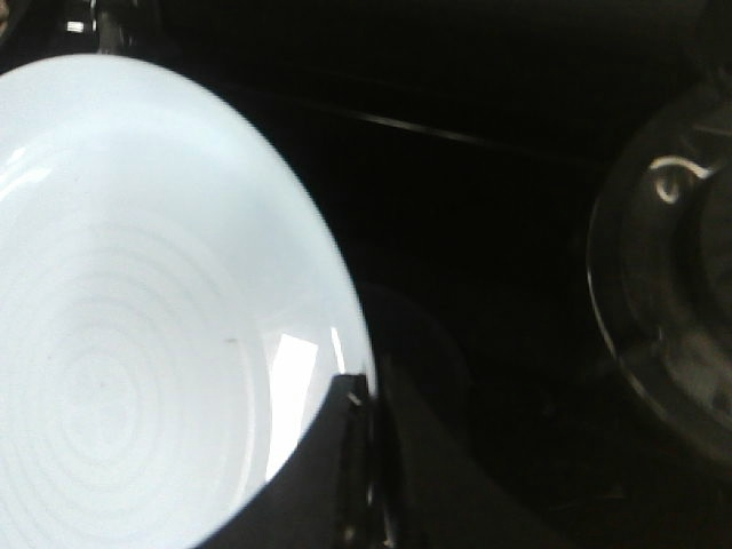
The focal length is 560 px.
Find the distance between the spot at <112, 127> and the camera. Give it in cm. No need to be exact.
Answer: 14 cm
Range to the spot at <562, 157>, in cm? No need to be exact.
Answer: 25 cm
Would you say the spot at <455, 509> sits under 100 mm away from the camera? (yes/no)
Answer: yes
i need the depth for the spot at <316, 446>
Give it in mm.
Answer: 84 mm
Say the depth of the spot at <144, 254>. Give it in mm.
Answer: 145 mm
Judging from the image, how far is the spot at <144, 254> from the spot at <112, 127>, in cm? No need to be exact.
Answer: 3 cm
